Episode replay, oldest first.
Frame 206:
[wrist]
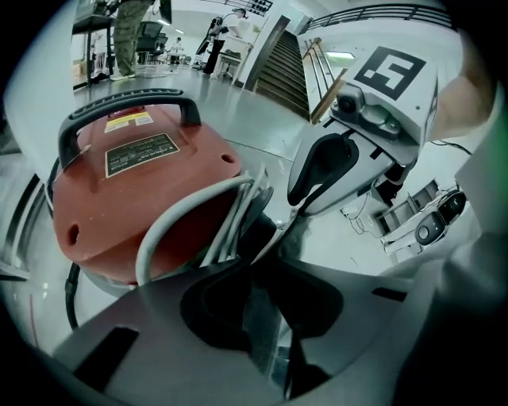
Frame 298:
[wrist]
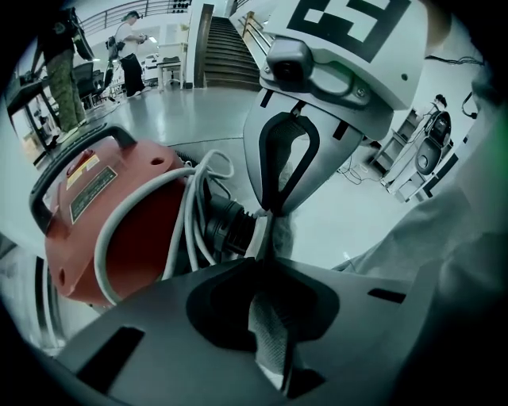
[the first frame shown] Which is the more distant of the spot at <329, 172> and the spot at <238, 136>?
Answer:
spot at <238, 136>
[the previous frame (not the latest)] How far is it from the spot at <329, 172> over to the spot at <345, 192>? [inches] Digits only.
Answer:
2.7
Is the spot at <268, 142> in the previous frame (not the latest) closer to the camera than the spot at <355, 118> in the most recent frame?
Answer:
no
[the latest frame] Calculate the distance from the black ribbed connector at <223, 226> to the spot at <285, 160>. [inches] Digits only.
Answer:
4.3
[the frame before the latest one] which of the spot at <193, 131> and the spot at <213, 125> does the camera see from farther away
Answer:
spot at <213, 125>
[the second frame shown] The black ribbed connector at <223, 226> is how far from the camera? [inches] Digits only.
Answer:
4.9
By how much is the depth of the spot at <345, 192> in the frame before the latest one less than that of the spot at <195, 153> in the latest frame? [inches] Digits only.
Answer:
10.6
